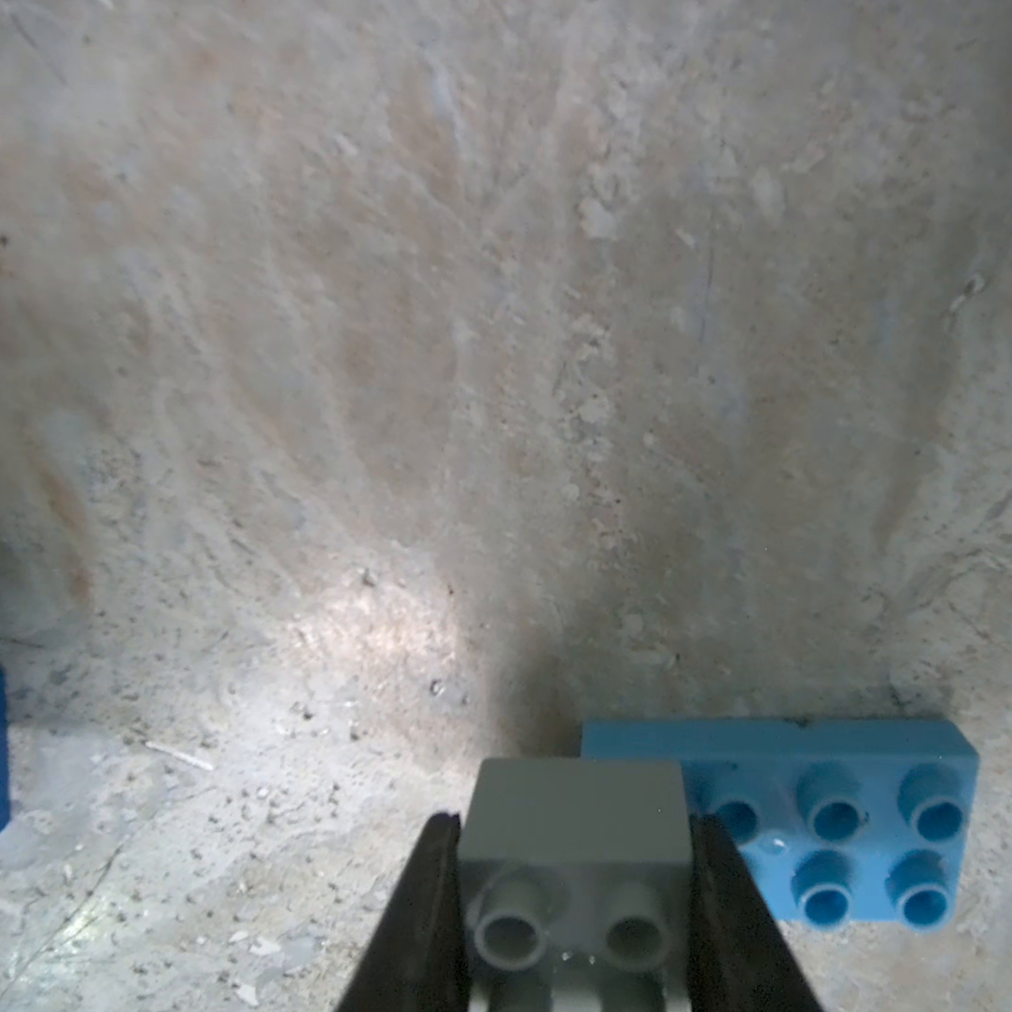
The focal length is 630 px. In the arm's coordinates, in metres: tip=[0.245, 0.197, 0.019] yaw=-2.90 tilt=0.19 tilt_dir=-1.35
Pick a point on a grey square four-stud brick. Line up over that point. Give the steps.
Grey square four-stud brick: pixel (575, 871)
Where the gripper would land: (586, 851)
Offset right in the picture ≈ -0.001 m
Offset up in the picture ≈ 0.008 m (as if seen from straight overhead; perspective puts the point's pixel below the landing spot)
Picture right, in the arm's axes = (cos(yaw), sin(yaw)) = (cos(-2.90), sin(-2.90)) = (-0.971, -0.239)
Picture up, in the arm's axes = (-sin(yaw), cos(yaw)) = (0.239, -0.971)
Move = offset right × picture right + offset up × picture up = -0.001 × (-0.971, -0.239) + 0.008 × (0.239, -0.971) = (0.003, -0.008) m
Goal = tip + move = (0.245, 0.197) + (0.003, -0.008) = (0.248, 0.189) m
Distance to move = √(0.003² + (-0.008)²) = 0.009 m
Lined up before the move (within 0.02 m)? 0.009 < 0.02, so yes
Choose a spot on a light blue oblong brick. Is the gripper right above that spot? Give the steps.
Light blue oblong brick: pixel (824, 832)
Where the gripper would land: (586, 851)
Offset right in the picture ≈ 0.039 m
Offset up in the picture ≈ -0.002 m
Picture right, in the arm's axes = (cos(yaw), sin(yaw)) = (cos(-2.90), sin(-2.90)) = (-0.971, -0.239)
Picture up, in the arm's axes = (-sin(yaw), cos(yaw)) = (0.239, -0.971)
Move = offset right × picture right + offset up × picture up = 0.039 × (-0.971, -0.239) + (-0.002) × (0.239, -0.971) = (-0.038, -0.007) m
Goal = tip + move = (0.245, 0.197) + (-0.038, -0.007) = (0.207, 0.190) m
Distance to move = √((-0.038)² + (-0.007)²) = 0.039 m
Lined up (within 0.02 m)? 0.039 ≥ 0.02, so no
